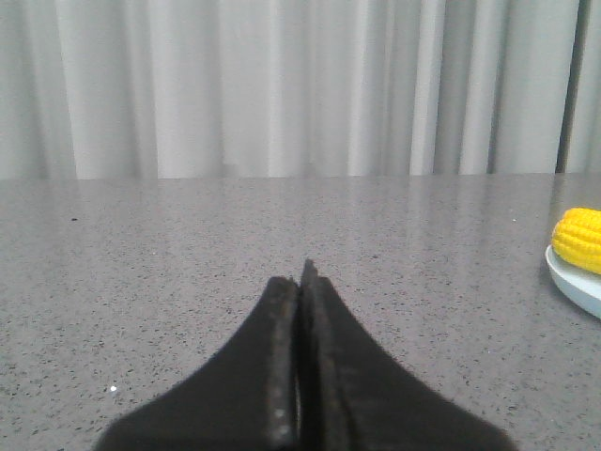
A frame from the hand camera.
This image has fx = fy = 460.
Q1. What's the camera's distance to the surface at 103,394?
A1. 0.256 m

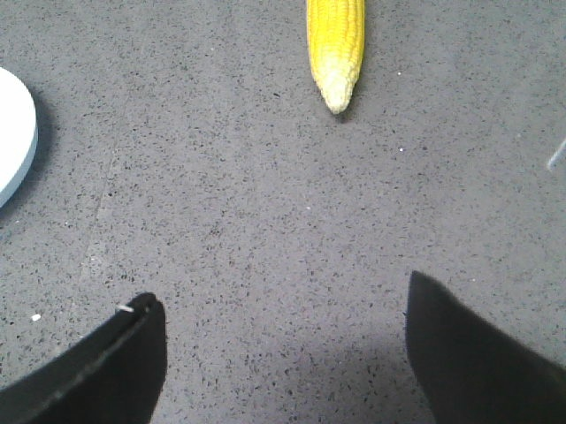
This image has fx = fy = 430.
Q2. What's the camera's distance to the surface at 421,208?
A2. 0.304 m

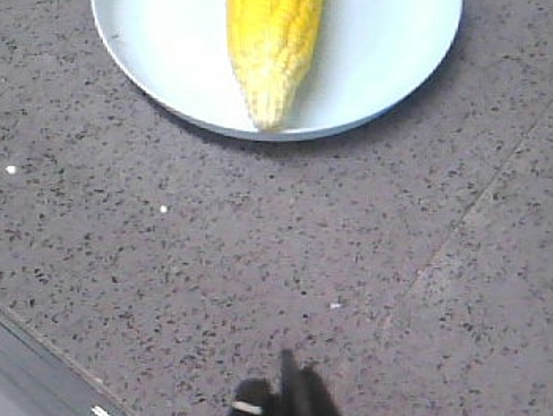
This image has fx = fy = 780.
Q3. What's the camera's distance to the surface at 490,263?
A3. 0.341 m

